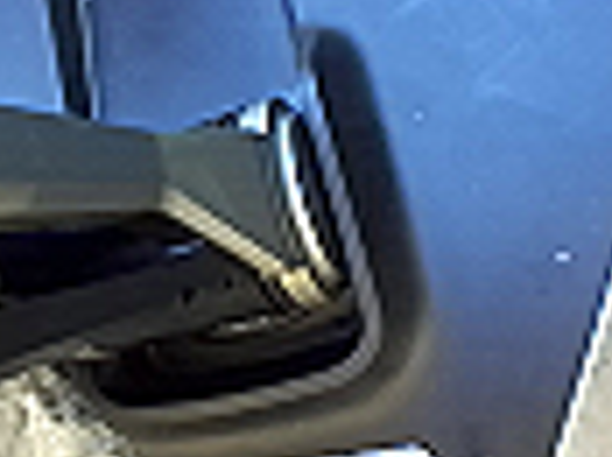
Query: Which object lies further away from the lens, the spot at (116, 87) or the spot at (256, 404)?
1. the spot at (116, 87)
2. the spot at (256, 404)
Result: 1.
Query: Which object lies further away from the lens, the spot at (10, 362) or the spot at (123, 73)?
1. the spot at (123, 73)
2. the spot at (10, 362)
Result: 1.
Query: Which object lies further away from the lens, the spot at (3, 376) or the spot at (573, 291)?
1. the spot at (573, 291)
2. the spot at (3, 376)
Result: 1.
